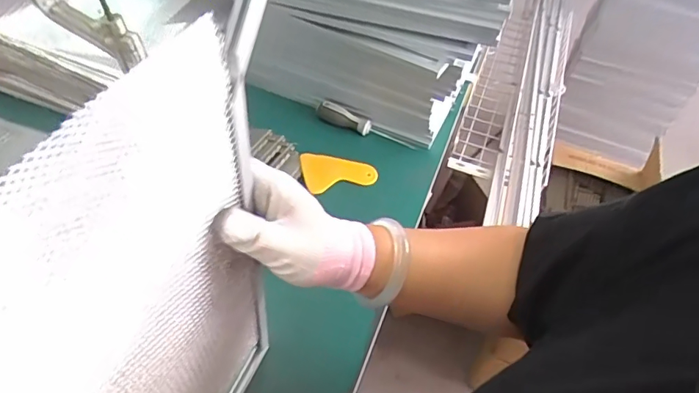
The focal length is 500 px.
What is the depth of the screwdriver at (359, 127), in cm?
74.9
